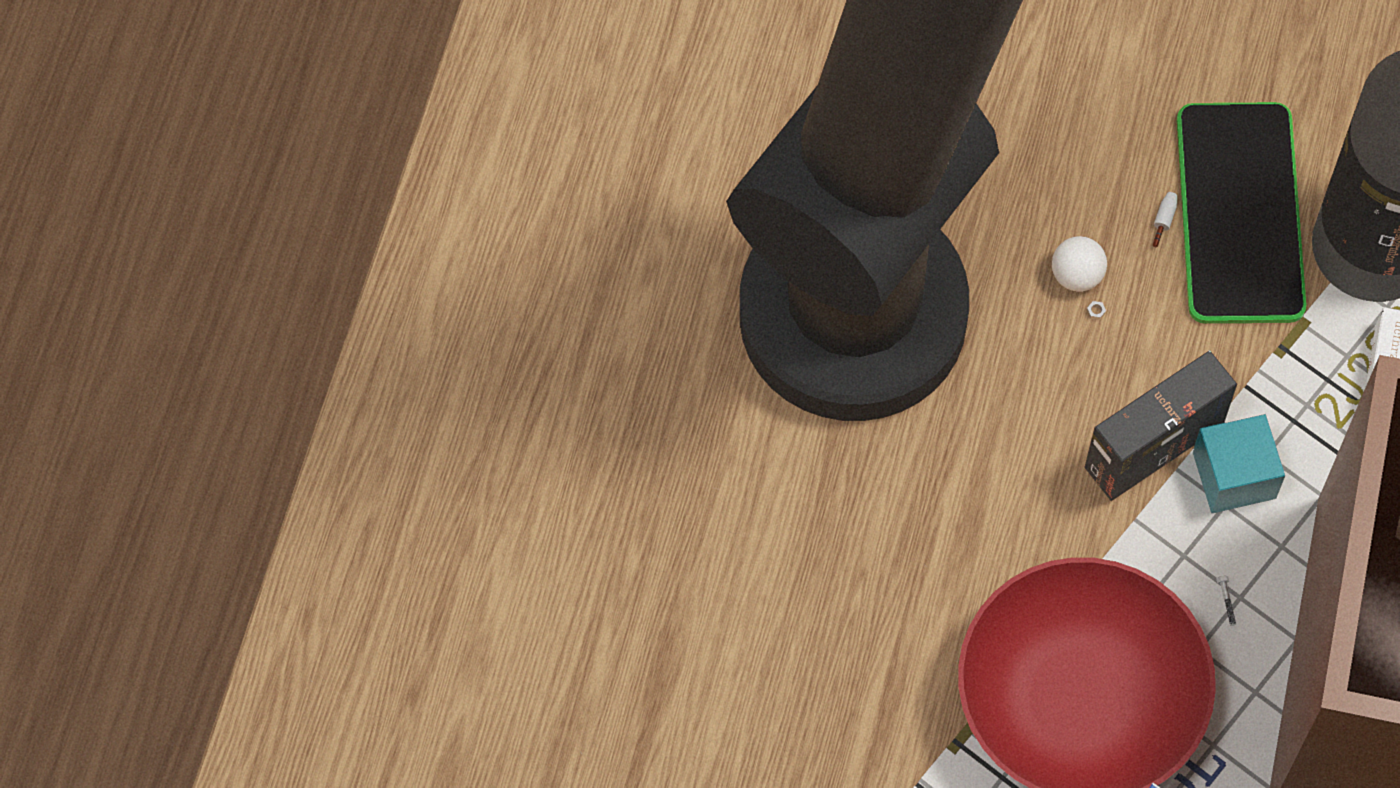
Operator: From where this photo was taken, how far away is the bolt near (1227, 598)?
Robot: approximately 2.10 meters
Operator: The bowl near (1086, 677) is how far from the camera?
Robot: approximately 2.08 meters
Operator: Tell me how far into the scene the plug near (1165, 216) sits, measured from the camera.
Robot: approximately 2.19 meters
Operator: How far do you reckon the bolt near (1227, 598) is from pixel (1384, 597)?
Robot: approximately 0.09 meters
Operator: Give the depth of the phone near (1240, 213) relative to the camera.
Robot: approximately 2.19 meters
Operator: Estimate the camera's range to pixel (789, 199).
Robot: approximately 1.93 meters
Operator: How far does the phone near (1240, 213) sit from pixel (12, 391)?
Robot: approximately 1.35 meters
